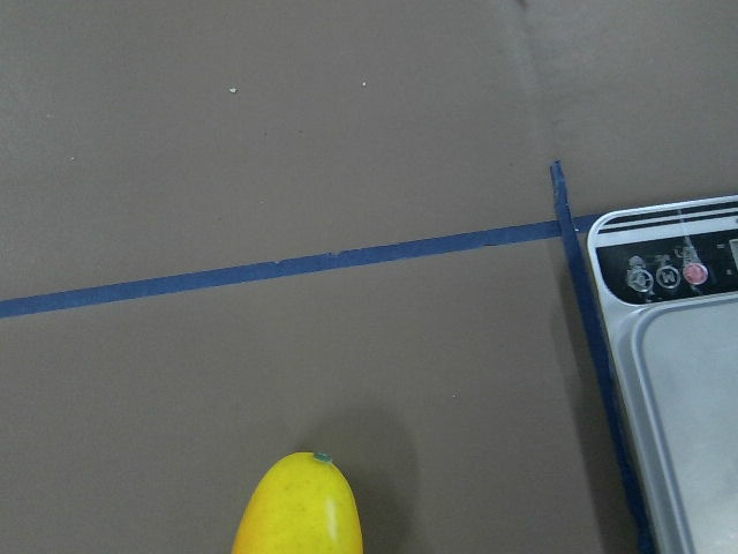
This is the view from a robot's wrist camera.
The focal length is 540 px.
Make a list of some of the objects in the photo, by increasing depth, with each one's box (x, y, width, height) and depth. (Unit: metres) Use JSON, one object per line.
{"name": "yellow mango", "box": [232, 452, 131, 102], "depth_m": 0.228}
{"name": "silver digital kitchen scale", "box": [588, 196, 150, 358], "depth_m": 0.277}

